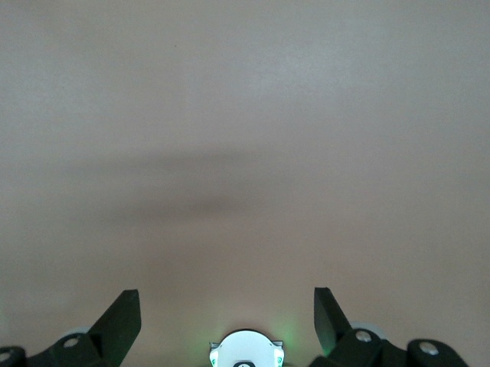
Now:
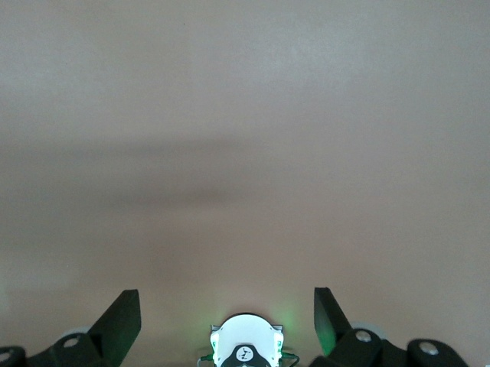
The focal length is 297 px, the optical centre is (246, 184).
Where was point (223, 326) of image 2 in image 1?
[223, 343]
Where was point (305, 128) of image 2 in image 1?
[297, 143]
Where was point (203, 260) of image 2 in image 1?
[200, 276]
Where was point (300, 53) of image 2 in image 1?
[289, 70]
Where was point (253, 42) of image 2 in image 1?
[242, 61]
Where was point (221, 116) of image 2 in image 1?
[214, 133]
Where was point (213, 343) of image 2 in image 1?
[213, 361]
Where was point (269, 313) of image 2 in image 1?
[268, 328]
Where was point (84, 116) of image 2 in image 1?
[81, 137]
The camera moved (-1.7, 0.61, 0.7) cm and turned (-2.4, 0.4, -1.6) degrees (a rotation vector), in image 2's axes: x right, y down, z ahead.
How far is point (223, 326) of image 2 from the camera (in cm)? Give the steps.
Same point in image 1: (223, 343)
Lens distortion: small
Without the rotation = (223, 343) rotated by (2.4, -0.4, 1.6) degrees = (217, 327)
Parallax in x = 217 - 223 = -6 px, too small to triangulate
Depth by eye ~ 75.4 cm
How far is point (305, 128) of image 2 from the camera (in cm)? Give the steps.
Same point in image 1: (297, 143)
Lens distortion: small
Without the rotation = (297, 143) rotated by (2.4, -0.4, 1.6) degrees = (297, 132)
Parallax in x = 297 - 305 = -8 px, too small to triangulate
Depth by eye ~ 61.3 cm
